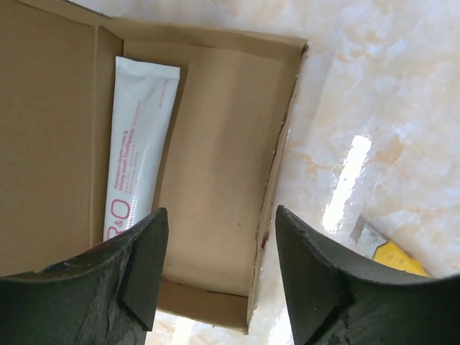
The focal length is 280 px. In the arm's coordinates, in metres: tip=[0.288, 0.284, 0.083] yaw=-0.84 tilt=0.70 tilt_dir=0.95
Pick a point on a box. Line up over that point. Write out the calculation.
Box: at (216, 190)
Where the gripper would land: (240, 184)
Error right in the picture ≈ -0.018 m
Error up in the picture ≈ -0.005 m
Picture right, in the arm's axes = (cos(yaw), sin(yaw)) = (cos(-0.84), sin(-0.84)) = (0.667, -0.745)
Picture up, in the arm's axes = (-sin(yaw), cos(yaw)) = (0.745, 0.667)
Move = error right · picture right + error up · picture up = -0.018 · (0.667, -0.745) + (-0.005) · (0.745, 0.667) = (-0.016, 0.010) m
Goal = tip + move = (0.288, 0.284) + (-0.016, 0.010) = (0.272, 0.294) m
Length of the move = √((-0.016)² + 0.010²) = 0.019 m
Lined up already (within 0.02 m)? 0.019 < 0.02, so yes
